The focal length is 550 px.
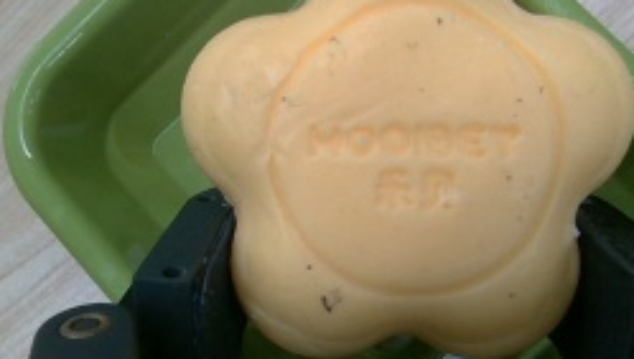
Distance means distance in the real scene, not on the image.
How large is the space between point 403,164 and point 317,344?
25 millimetres

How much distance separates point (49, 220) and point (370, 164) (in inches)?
2.51

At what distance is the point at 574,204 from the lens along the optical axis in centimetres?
6.7

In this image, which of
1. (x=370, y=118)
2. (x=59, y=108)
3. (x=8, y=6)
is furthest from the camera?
(x=8, y=6)

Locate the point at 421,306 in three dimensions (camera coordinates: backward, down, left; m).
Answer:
(-0.064, 0.015, -0.012)

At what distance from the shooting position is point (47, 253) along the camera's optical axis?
0.449 ft

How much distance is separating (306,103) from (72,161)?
2.40 inches

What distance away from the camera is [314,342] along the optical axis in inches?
2.67

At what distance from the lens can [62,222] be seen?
9.7cm

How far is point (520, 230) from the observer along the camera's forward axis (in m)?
0.064

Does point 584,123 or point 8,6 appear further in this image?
point 8,6

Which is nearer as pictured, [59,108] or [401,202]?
[401,202]

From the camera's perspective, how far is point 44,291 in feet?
0.446

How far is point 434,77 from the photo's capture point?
0.063 m

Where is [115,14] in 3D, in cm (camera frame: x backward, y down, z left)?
(-10.1, -2.9, 3.6)

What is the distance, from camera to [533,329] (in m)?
0.068

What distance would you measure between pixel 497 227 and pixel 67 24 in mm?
82
